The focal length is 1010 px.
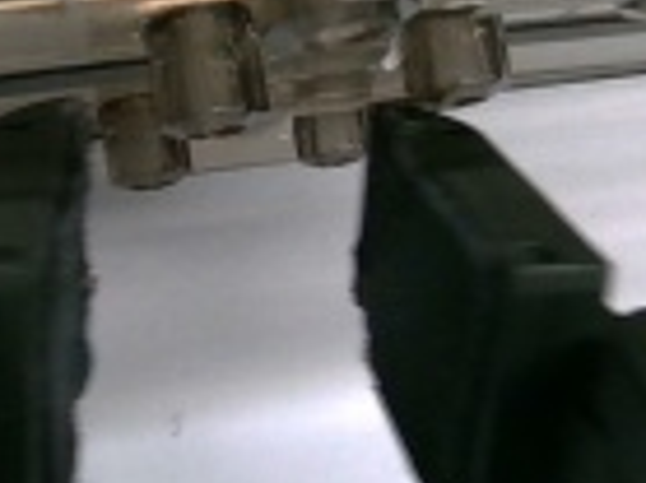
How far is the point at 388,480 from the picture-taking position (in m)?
0.155

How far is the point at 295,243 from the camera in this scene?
0.152 meters

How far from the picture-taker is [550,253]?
0.080m

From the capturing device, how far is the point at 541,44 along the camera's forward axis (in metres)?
0.120

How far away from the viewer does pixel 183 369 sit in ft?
0.476

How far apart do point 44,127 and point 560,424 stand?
0.052m

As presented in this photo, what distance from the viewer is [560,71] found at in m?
0.157

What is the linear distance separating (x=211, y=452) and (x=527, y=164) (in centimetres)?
6.7

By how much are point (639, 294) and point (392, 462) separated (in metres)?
0.049

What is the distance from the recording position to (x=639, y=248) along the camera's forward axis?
0.563ft

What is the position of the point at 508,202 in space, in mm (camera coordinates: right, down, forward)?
(15, -3, 88)

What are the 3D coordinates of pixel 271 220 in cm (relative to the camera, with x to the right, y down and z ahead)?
(-0.8, -0.3, 15.1)

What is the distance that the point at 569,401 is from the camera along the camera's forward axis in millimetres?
83

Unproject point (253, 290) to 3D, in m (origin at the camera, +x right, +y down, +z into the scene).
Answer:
(-0.011, 0.007, 0.149)

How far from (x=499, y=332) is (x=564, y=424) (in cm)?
1.0

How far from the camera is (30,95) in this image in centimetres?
9.5

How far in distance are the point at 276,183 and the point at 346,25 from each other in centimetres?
8.9
